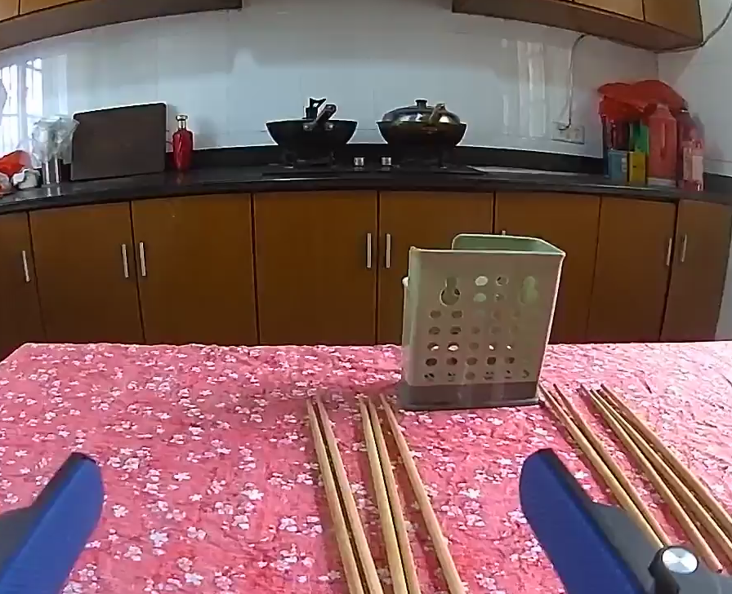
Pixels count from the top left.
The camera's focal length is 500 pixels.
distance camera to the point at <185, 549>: 25 cm.
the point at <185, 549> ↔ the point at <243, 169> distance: 165 cm.
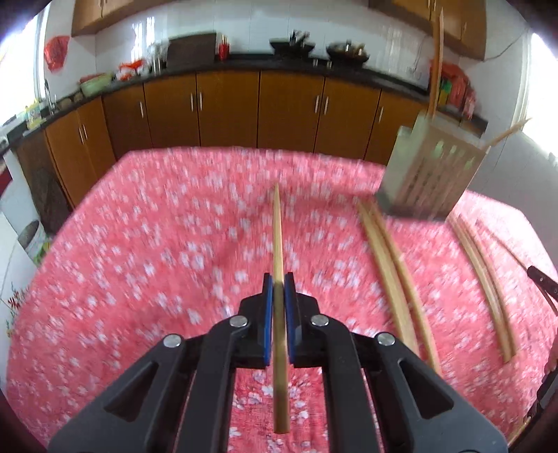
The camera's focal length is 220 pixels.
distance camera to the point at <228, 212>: 24 cm.
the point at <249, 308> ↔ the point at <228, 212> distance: 17 cm.
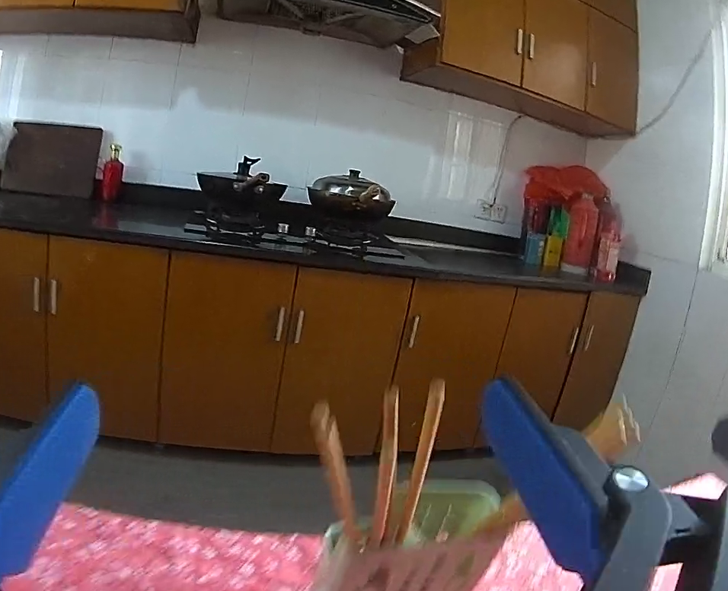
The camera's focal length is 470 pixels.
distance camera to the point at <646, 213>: 186 cm.
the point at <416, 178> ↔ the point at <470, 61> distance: 59 cm.
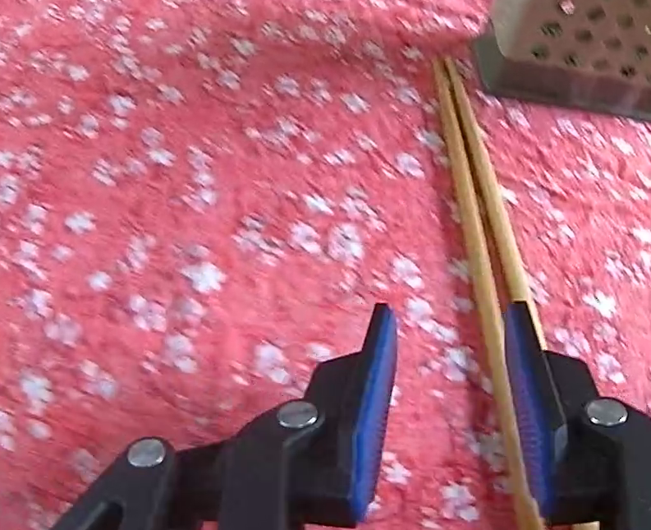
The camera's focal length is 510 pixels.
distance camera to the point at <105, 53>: 23 cm.
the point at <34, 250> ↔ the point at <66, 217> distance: 2 cm.
